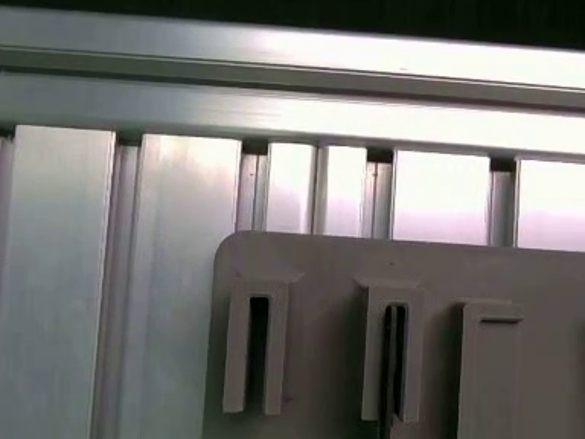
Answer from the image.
**Question:** Let me know the depth of pixel (133, 281).
Options: 3.8 inches | 7.5 inches
**Answer:** 7.5 inches

**Question:** What's the camera depth reading for pixel (581, 107)?
Options: 12.7 inches | 36.0 inches | 7.6 inches | 21.4 inches
**Answer:** 7.6 inches

**Question:** distance camera pixel (409, 264)
Options: 7.1 inches | 3.4 inches
**Answer:** 7.1 inches

**Question:** For this image, determine the depth of pixel (462, 253).
Options: 7.1 inches | 15.6 inches
**Answer:** 7.1 inches

**Question:** Estimate depth: pixel (453, 272).
Options: 4.5 inches | 7.1 inches | 11.0 inches
**Answer:** 7.1 inches

**Question:** Estimate, in the real 3D scene, the distance from pixel (102, 255) to pixel (462, 253).
Options: 4.3 inches | 6.6 inches
**Answer:** 4.3 inches

**Question:** Distance of pixel (409, 264) relative to pixel (453, 272)?
Options: 1.1 inches | 0.5 inches
**Answer:** 0.5 inches

**Question:** What's the distance from my viewpoint to pixel (102, 255)?
Options: 5.3 inches | 7.5 inches | 10.5 inches | 14.8 inches
**Answer:** 7.5 inches

